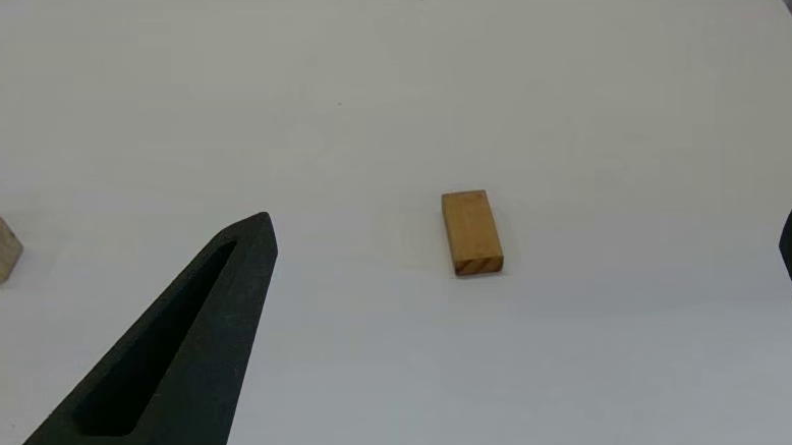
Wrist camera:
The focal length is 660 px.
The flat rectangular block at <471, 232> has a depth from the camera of 39.9 centimetres.
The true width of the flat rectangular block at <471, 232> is 3.1 centimetres.
